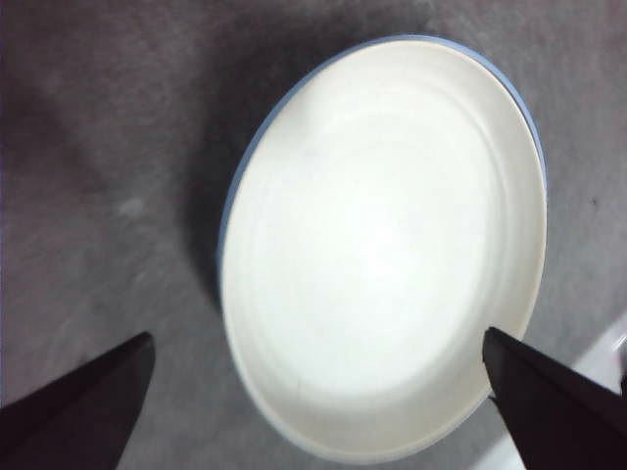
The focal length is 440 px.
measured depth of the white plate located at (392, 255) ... 247 mm
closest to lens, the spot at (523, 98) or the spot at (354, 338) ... the spot at (354, 338)
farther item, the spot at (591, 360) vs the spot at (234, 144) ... the spot at (591, 360)
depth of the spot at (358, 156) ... 221 mm
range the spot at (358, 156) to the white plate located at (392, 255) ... 60 mm
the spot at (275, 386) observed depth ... 213 mm
